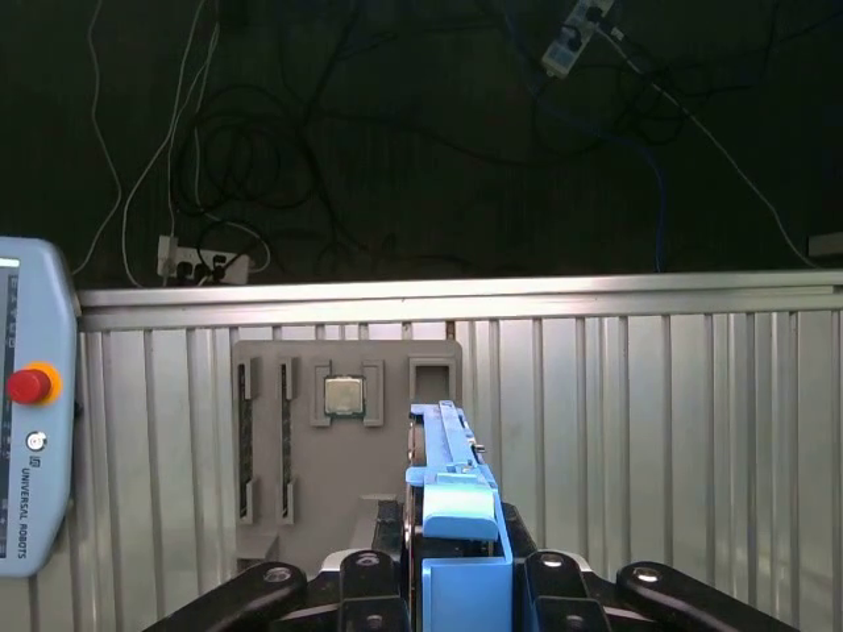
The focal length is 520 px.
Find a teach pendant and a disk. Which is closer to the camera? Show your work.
Teach pendant: at (27, 408), depth: about 44.4 cm
Disk: at (448, 481), depth: about 13.4 cm
Compare the depths: 13.4 < 44.4
Closer: disk
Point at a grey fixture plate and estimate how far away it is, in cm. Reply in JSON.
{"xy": [345, 447], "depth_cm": 47.2}
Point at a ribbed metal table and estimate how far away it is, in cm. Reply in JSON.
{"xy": [659, 423], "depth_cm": 48.4}
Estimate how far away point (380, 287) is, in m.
0.476
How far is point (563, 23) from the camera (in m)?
1.281
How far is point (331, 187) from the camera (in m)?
1.309
